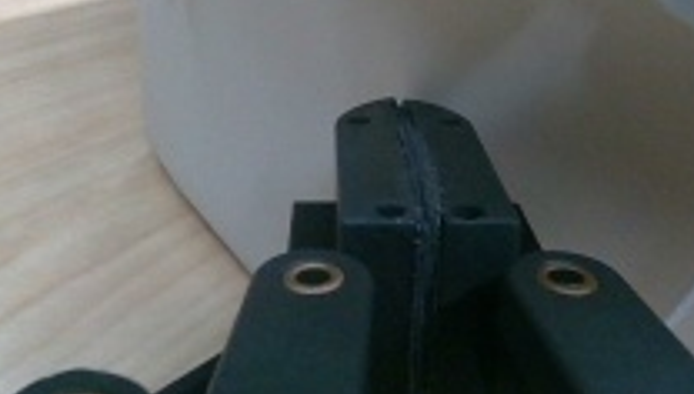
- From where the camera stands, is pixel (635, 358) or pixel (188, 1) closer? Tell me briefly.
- Of pixel (635, 358) and pixel (188, 1), the one in front from the camera's view is pixel (635, 358).
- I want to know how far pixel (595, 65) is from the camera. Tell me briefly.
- Pixel (595, 65) lies at roughly 8.0 cm from the camera.
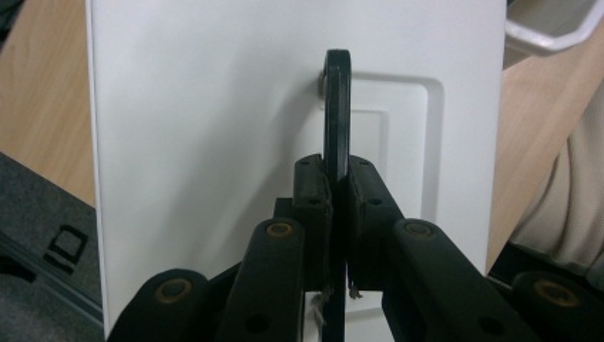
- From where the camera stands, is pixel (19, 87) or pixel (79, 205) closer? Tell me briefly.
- Of pixel (19, 87) and pixel (79, 205), the one in front from the camera's view is pixel (19, 87).
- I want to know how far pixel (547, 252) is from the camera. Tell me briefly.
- Pixel (547, 252) lies at roughly 38.3 cm from the camera.
